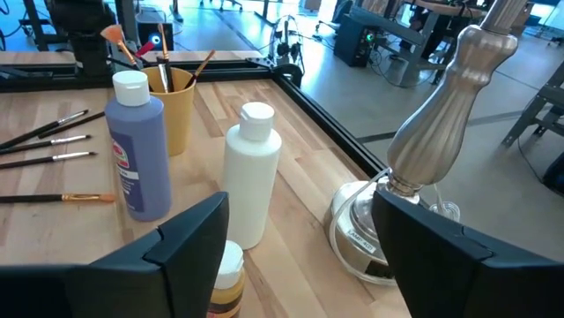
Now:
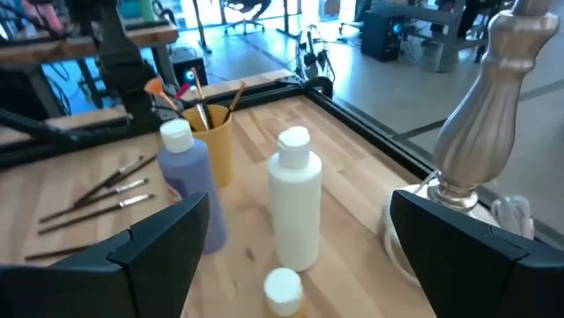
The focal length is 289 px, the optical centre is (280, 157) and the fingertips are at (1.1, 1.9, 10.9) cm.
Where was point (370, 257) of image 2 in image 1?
[313, 244]
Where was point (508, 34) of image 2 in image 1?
[475, 47]
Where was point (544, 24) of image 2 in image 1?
[505, 43]
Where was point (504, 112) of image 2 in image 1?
[458, 118]
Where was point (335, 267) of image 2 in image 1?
[277, 249]
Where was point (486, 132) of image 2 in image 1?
[439, 136]
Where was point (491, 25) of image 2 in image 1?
[461, 36]
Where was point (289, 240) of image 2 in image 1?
[239, 215]
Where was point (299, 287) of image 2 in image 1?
[241, 260]
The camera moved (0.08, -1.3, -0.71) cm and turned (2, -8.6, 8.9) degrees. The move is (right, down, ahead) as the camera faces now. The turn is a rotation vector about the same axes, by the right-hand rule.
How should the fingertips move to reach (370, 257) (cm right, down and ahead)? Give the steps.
Same point in image 1: (313, 244)
Lens distortion: small
With the camera's turn undone = (313, 244) rotated by (-2, 8.6, -8.9) degrees = (373, 248)
Parallax in y = 248 - 257 = -9 px, too small to triangulate
Depth by eye ≈ 32.9 cm
Right of the camera = (x - centre x) * depth / focal length = (370 - 280) * 32.9 / 289 = 10.2 cm
Down from the camera = (y - centre y) * depth / focal length = (257 - 157) * 32.9 / 289 = 11.4 cm
From the fingertips = (right, down, depth) - fingertips = (10.2, 11.4, 32.9) - (1.1, 1.9, 10.9) = (9.1, 9.5, 22.0) cm
If I closed now, would that point be between the fingertips? no
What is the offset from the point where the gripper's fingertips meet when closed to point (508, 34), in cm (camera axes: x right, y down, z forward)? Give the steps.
Same point in image 1: (475, 47)
Lens distortion: small
With the camera's turn undone = (475, 47) rotated by (-2, 8.6, -8.9) degrees = (520, 11)
Parallax in y = 11 - 34 = -23 px
Pixels from centre = 11 - 157 = -146 px
Depth = (focal length * move down - pixels from centre * move ahead) / parallax = (289 * (-1.3) - (-146) * (-0.71)) / (-23) = (-375.7 - 103.66) / (-23) = -479.36 / (-23) = 20.8 cm
Right of the camera ≈ 16.7 cm
Down from the camera ≈ -9.0 cm
From the fingertips = (right, down, depth) - fingertips = (16.7, -9.0, 20.8) - (1.1, 1.9, 10.9) = (15.6, -10.9, 9.9) cm
If I closed now, would that point be between the fingertips? no
